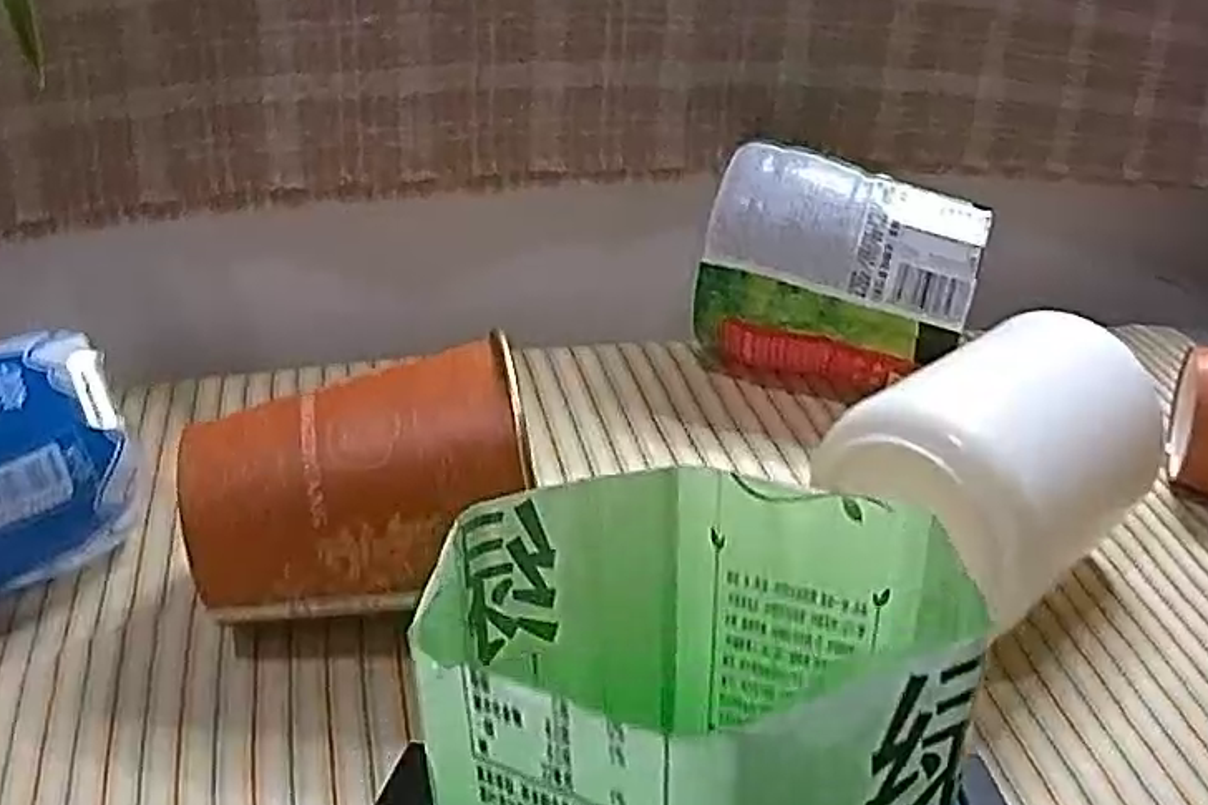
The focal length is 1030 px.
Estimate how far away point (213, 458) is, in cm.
22.7
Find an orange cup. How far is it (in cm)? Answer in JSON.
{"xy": [317, 503], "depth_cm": 22.5}
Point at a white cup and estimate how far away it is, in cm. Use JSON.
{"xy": [1027, 435], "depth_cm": 24.8}
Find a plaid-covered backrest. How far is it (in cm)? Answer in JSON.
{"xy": [364, 9], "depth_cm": 30.8}
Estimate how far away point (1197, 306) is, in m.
0.547
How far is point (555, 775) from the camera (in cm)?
8.9
